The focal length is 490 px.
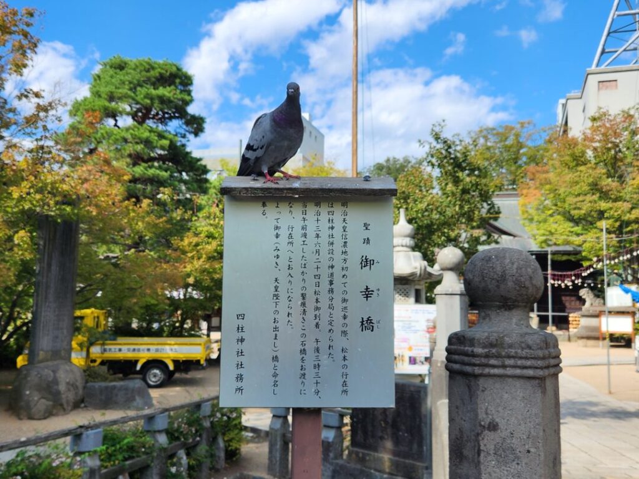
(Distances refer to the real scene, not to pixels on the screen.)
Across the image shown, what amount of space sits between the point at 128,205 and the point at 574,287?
23.2m

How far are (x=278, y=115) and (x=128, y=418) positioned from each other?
326 centimetres

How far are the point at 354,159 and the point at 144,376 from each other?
25.8 feet

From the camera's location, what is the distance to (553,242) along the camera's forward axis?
868 inches

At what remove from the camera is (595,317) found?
2139cm

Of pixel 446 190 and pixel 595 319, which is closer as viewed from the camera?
pixel 446 190

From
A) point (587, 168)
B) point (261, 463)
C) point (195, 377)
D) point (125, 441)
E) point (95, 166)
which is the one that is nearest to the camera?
point (125, 441)

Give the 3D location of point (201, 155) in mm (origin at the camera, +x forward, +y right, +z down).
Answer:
(43281, -10484, -7481)

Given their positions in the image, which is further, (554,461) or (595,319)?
(595,319)

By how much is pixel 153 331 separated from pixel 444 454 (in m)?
12.0

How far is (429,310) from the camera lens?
794 centimetres

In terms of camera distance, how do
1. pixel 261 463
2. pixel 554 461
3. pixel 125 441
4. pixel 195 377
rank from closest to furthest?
pixel 554 461 → pixel 125 441 → pixel 261 463 → pixel 195 377

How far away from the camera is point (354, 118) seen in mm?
13180

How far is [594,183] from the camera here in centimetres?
1908

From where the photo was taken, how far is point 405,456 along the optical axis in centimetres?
477

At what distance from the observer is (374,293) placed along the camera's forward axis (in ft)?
8.13

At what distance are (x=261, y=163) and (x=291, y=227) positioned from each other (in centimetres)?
42

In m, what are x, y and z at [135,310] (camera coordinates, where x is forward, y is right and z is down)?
(12.16, -4.62, 1.79)

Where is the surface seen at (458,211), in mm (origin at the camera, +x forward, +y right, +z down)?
(15102, 4318, -864)

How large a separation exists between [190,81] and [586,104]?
22744 millimetres

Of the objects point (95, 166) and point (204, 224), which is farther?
point (204, 224)

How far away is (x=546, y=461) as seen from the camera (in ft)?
5.66

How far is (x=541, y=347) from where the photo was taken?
1.73 meters
